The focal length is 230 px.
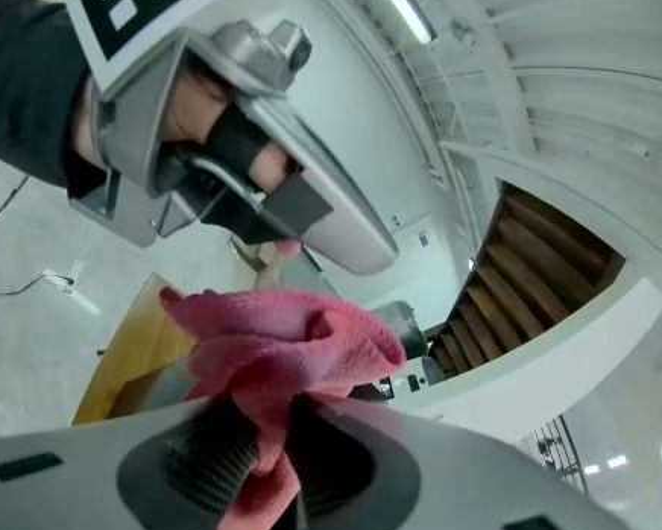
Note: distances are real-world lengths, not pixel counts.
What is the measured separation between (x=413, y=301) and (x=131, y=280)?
4558 mm

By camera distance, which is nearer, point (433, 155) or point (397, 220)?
point (433, 155)

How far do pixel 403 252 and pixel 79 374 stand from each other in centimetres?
418.1

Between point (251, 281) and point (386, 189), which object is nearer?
point (251, 281)

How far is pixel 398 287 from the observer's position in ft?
14.320

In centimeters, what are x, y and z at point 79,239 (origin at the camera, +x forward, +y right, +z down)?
(85.7, -147.1, -18.6)

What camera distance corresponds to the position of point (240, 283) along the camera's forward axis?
226.8cm

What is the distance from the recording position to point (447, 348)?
292.4 cm

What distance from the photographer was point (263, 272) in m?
2.574

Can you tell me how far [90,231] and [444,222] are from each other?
14.269 feet

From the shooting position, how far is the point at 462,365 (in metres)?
2.618

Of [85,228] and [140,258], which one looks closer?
[85,228]

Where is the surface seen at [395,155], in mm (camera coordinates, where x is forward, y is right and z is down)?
(3064, 918, -1471)

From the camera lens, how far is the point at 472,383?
39.78 inches

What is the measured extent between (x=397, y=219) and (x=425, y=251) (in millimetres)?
841

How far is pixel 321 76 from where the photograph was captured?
239.2cm

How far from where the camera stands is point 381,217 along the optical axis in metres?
3.571
